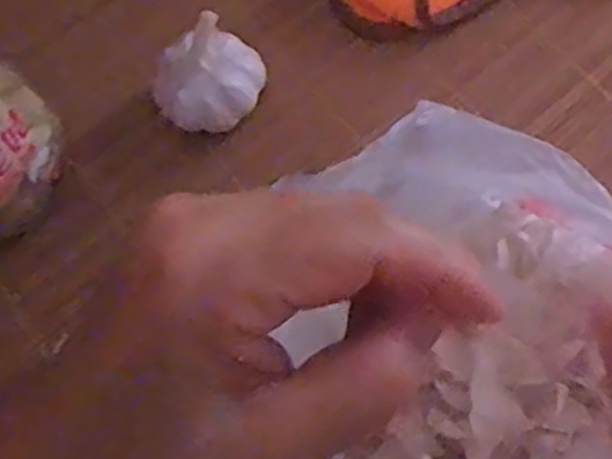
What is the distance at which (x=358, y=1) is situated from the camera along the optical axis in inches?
17.16

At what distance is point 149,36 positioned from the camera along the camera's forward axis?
47.1 centimetres

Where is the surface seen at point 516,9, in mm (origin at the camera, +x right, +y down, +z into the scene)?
(118, -125, 424)

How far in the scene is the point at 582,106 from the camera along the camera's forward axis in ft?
1.33

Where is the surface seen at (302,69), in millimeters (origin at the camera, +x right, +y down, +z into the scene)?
(-1, -90, 448)

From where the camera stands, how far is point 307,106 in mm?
442

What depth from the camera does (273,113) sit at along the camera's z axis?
0.45 m

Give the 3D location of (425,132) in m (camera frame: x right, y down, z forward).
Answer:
(0.052, -0.043, 0.340)

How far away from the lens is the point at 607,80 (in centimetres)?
40.5

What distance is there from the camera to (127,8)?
485 mm

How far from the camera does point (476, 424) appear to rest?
32.7cm

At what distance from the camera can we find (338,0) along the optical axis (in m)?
0.44
